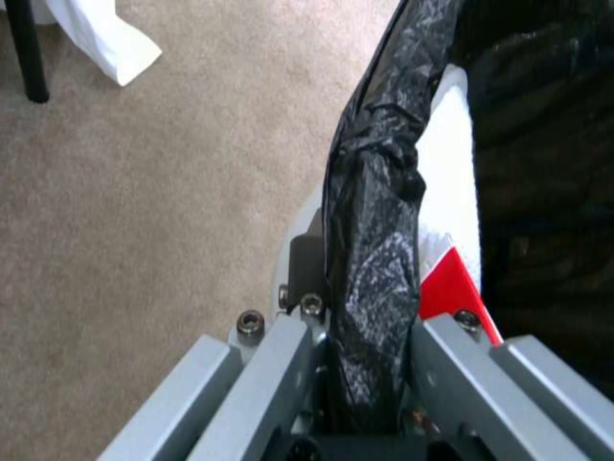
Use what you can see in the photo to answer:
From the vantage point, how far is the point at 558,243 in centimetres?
19.1

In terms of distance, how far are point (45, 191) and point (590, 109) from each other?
1.849 ft

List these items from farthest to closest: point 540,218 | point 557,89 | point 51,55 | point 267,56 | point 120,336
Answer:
point 267,56, point 51,55, point 120,336, point 540,218, point 557,89

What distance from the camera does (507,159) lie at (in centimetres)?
19.6

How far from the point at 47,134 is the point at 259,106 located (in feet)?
1.182

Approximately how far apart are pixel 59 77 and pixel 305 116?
451mm

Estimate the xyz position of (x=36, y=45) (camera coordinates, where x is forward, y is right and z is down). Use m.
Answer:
(0.405, -0.349, -0.178)

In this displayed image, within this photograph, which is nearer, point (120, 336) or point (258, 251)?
point (120, 336)

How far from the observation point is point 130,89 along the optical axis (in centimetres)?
52.8

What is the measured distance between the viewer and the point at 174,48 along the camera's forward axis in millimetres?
600

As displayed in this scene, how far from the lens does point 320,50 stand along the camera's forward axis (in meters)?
0.833

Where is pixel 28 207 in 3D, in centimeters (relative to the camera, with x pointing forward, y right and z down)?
(40.6, -36.1, -2.1)

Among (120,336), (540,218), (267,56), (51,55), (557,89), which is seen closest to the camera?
(557,89)

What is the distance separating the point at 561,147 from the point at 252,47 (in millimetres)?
652

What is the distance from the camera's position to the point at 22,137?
42.7 cm

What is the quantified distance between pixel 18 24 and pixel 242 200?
0.335 m

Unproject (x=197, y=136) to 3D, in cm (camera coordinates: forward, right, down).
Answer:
(56.5, -19.6, -12.5)

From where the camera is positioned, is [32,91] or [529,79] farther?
[32,91]

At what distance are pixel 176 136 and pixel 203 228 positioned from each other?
135 millimetres

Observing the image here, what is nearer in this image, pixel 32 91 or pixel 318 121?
pixel 32 91

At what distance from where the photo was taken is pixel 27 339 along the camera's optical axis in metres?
0.366

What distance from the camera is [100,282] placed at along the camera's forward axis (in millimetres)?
419

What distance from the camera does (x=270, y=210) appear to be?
1.957ft
